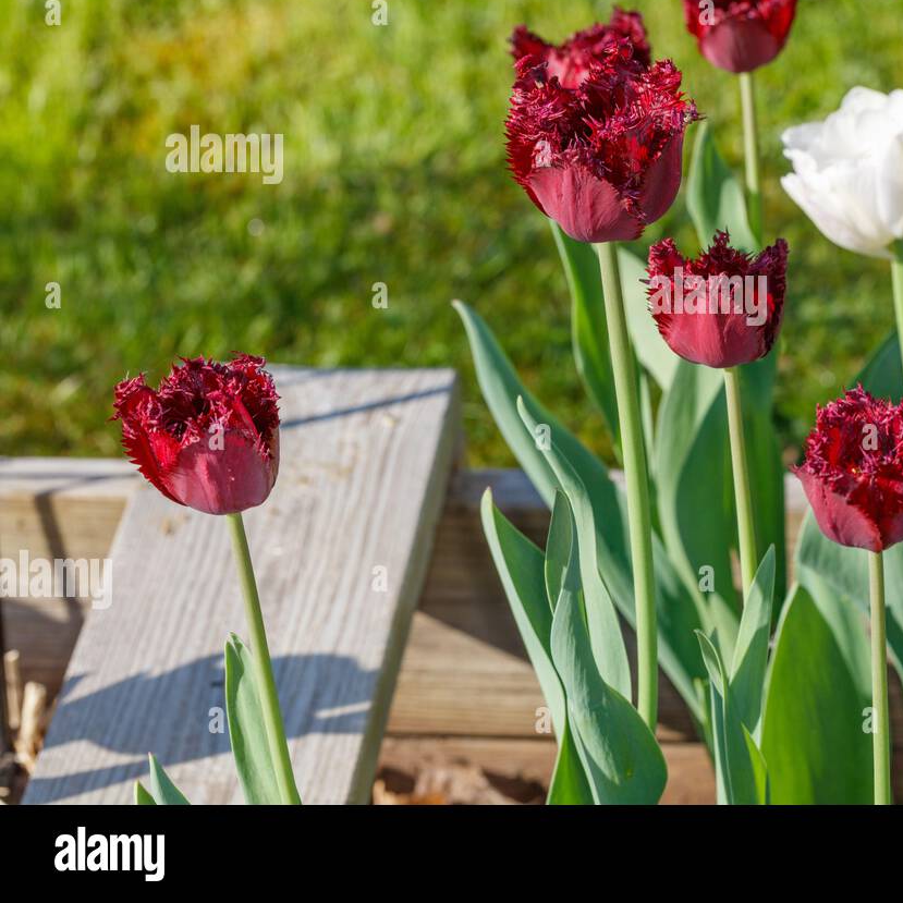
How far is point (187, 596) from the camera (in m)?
2.26
